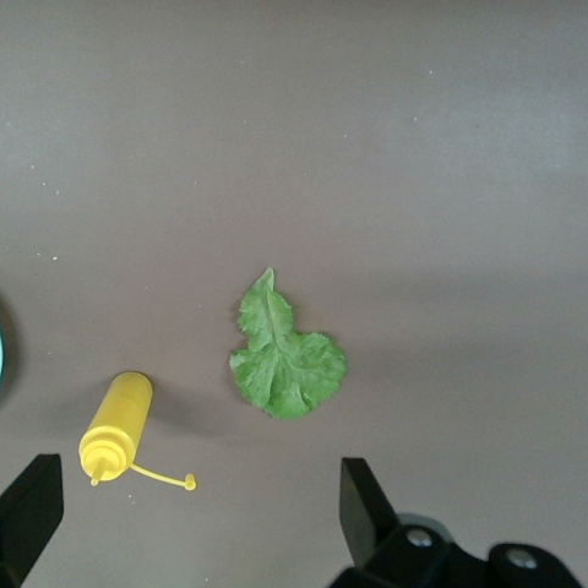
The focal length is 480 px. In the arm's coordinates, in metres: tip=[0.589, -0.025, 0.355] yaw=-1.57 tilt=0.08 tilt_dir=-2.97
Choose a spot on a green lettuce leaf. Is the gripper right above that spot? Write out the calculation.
Green lettuce leaf: at (287, 370)
Spot straight below the gripper: (219, 288)
Offset right in the image ≈ 0.073 m
Offset up in the image ≈ -0.092 m
Image right, in the arm's axes = (cos(yaw), sin(yaw)) = (cos(-1.57), sin(-1.57)) = (0.001, -1.000)
Image up, in the arm's axes = (-sin(yaw), cos(yaw)) = (1.000, 0.001)
Move = offset right · image right + offset up · image up = 0.073 · (0.001, -1.000) + (-0.092) · (1.000, 0.001) = (-0.092, -0.073) m
Goal = tip + move = (0.589, -0.025) + (-0.092, -0.073) = (0.497, -0.098) m
Distance to move = √((-0.092)² + (-0.073)²) = 0.117 m
Lined up (within 0.02 m)? 0.117 ≥ 0.02, so no
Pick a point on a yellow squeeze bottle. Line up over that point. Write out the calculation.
Yellow squeeze bottle: at (109, 441)
Spot straight below the gripper: (219, 288)
Offset right in the image ≈ -0.088 m
Offset up in the image ≈ -0.095 m
Image right, in the arm's axes = (cos(yaw), sin(yaw)) = (cos(-1.57), sin(-1.57)) = (0.001, -1.000)
Image up, in the arm's axes = (-sin(yaw), cos(yaw)) = (1.000, 0.001)
Move = offset right · image right + offset up · image up = -0.088 · (0.001, -1.000) + (-0.095) · (1.000, 0.001) = (-0.095, 0.088) m
Goal = tip + move = (0.589, -0.025) + (-0.095, 0.088) = (0.494, 0.063) m
Distance to move = √((-0.095)² + 0.088²) = 0.129 m
Lined up to begin with (within 0.02 m)? 0.129 ≥ 0.02, so no
